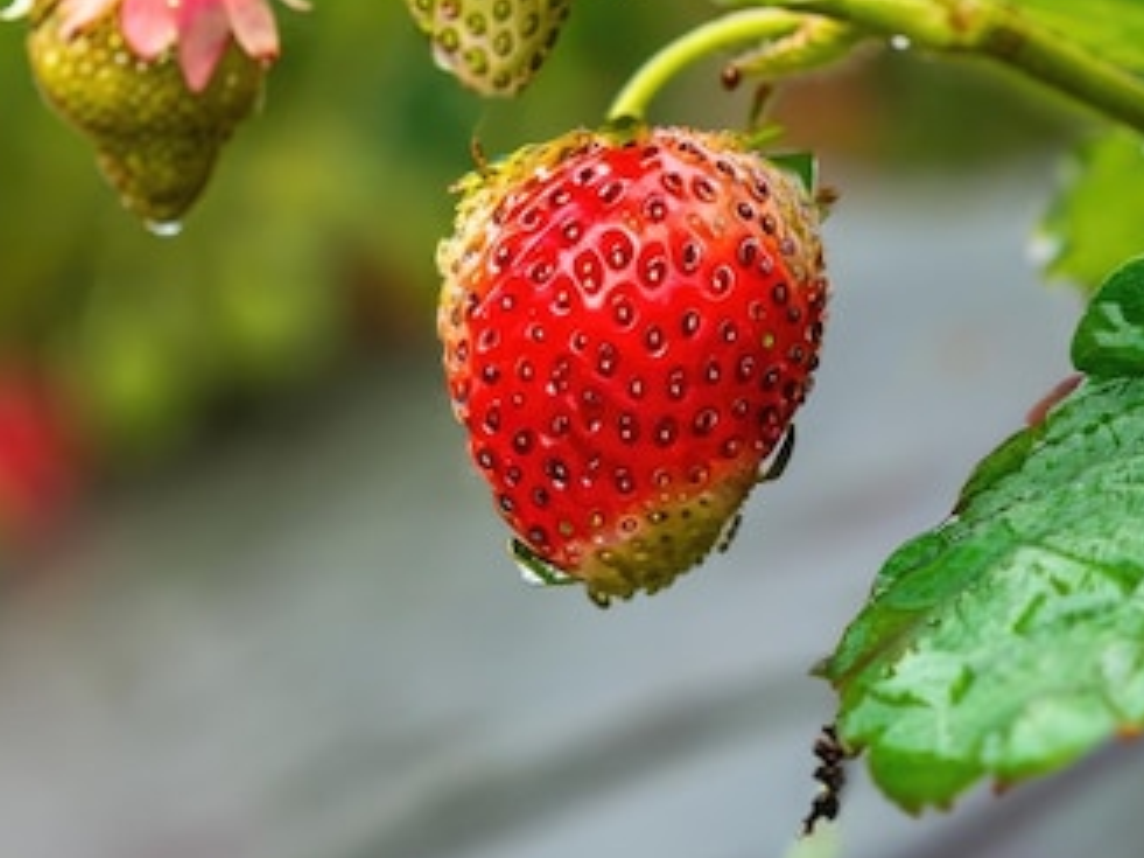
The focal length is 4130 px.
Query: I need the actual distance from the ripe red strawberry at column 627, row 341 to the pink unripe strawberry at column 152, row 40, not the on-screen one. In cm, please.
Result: Straight line: 4.8 centimeters.
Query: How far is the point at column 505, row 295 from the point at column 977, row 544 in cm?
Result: Estimated: 4.7 centimeters.
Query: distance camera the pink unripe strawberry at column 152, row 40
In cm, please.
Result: Depth: 33.6 centimeters.
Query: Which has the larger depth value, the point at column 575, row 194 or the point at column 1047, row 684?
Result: The point at column 575, row 194 is further away.
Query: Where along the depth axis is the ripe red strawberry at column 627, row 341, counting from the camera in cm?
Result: Roughly 32.1 centimeters.
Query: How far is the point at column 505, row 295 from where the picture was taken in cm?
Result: Maybe 32.4 centimeters.
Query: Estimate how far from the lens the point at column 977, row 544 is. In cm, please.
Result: 29.6 centimeters, roughly.
